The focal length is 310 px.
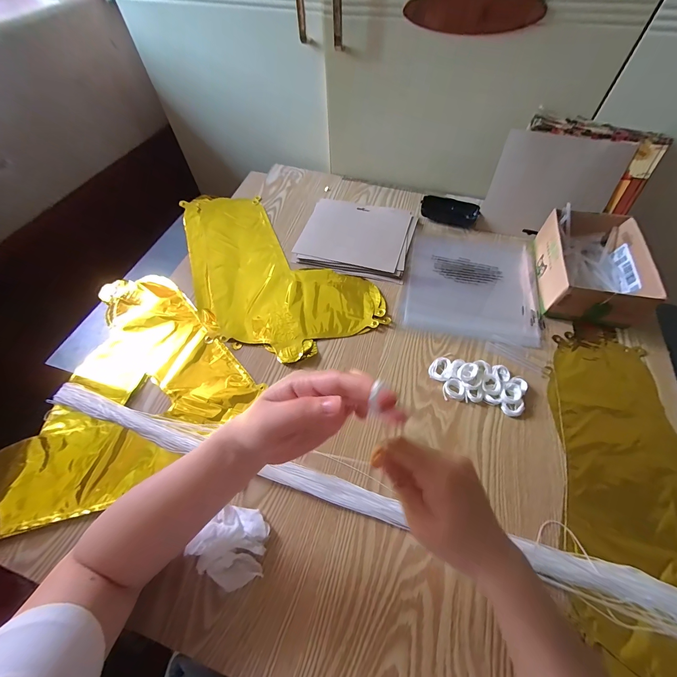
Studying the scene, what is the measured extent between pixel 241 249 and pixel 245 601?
0.53 metres

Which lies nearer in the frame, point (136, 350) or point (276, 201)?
point (136, 350)

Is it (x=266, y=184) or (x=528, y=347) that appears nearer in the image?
(x=528, y=347)

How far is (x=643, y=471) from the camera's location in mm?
362

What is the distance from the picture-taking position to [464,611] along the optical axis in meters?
0.30

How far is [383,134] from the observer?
0.64 metres

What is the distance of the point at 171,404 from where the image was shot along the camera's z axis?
1.383 ft

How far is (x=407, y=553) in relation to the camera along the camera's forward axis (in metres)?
0.33

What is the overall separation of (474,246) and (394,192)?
22.9 cm

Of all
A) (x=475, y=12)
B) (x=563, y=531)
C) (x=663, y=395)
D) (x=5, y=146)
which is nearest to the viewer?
(x=563, y=531)

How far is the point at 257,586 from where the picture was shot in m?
0.32

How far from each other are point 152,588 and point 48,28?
1.08 metres

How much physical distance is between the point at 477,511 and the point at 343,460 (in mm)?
182

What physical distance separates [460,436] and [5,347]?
3.861ft

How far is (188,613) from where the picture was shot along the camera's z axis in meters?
0.31

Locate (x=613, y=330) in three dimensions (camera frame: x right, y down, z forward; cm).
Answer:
(42.6, -1.3, 47.5)

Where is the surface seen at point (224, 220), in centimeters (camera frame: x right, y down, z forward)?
(-23.7, -24.5, 63.5)

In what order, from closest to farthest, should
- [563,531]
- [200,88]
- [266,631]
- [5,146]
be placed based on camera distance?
[266,631]
[563,531]
[5,146]
[200,88]

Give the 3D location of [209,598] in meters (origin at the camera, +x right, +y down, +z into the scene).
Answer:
(-0.132, 0.265, 0.313)

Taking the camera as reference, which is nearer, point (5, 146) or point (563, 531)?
point (563, 531)

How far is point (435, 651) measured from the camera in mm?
289

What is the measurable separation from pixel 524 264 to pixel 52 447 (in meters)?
0.78

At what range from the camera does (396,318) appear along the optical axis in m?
0.49
